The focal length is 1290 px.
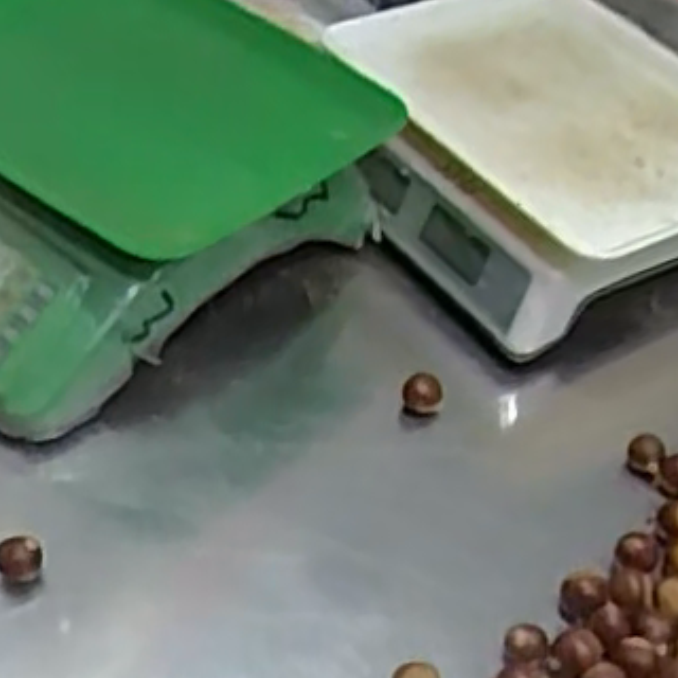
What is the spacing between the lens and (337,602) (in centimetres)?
65.1

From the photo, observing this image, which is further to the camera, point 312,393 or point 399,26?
point 399,26

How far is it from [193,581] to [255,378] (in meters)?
0.161

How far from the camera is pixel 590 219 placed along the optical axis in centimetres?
76.6

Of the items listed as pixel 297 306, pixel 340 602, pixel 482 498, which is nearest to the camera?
pixel 340 602

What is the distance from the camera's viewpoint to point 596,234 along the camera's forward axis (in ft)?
2.480

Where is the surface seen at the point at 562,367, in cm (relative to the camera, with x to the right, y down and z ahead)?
(14.2, 1.8, 82.7)

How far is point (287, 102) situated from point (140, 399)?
0.653 ft

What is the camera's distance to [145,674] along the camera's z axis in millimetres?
603

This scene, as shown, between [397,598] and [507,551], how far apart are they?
69 millimetres

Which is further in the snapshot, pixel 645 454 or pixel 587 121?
pixel 587 121

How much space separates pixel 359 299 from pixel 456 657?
0.944 ft

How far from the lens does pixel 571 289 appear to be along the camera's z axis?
2.528 feet

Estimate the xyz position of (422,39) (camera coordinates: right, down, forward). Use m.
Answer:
(0.058, -0.210, 0.930)

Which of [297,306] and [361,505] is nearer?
[361,505]

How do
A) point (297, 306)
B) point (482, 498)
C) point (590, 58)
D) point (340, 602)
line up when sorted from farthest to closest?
1. point (590, 58)
2. point (297, 306)
3. point (482, 498)
4. point (340, 602)

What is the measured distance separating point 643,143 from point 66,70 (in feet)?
1.185

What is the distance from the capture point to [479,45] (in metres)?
0.927

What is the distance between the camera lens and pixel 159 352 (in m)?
0.726

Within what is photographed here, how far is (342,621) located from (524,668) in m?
0.093

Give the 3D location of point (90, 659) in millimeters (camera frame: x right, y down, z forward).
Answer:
(-119, 153, 606)

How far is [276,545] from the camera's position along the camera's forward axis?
0.672 metres

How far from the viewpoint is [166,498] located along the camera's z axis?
0.701 m
